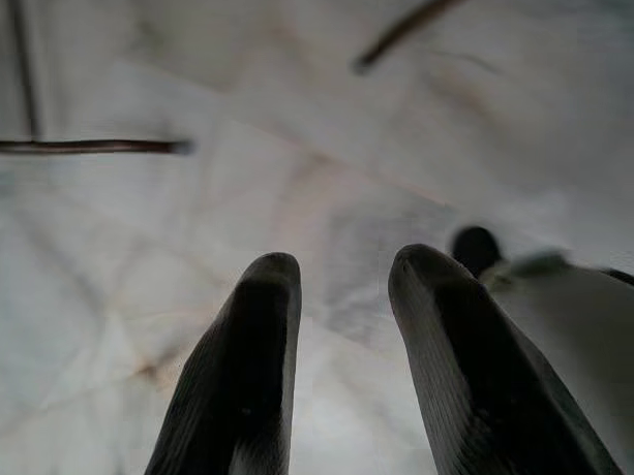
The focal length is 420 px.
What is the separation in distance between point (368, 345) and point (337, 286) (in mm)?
104

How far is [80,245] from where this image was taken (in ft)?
2.694

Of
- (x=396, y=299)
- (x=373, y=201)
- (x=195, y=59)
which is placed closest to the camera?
(x=396, y=299)

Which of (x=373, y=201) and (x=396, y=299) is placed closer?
(x=396, y=299)

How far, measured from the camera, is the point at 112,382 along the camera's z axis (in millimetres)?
808

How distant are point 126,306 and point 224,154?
0.343 m

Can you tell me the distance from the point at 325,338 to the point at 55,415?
0.605 m

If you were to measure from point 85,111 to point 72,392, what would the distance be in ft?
1.848

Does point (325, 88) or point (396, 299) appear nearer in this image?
point (396, 299)

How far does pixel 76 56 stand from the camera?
83.7 cm

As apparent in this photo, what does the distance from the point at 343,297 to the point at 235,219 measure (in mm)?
239

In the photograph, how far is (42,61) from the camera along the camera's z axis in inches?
33.53

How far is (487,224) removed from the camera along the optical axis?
61.8cm

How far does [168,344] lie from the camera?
2.541 ft

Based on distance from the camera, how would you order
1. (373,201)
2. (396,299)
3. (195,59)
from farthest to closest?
(195,59) → (373,201) → (396,299)

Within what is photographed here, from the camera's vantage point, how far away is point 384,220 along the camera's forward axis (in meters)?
0.654

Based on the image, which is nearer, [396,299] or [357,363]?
[396,299]

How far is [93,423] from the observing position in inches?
32.42

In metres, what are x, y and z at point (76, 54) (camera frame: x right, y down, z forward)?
(-0.485, -0.369, 0.837)

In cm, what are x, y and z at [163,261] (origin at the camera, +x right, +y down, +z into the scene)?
(-28.3, 4.5, 77.7)

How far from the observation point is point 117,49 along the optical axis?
82.1 centimetres

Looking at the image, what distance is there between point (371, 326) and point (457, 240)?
7.36 inches

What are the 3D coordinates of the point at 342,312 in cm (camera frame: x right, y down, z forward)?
(4.1, 12.0, 67.3)
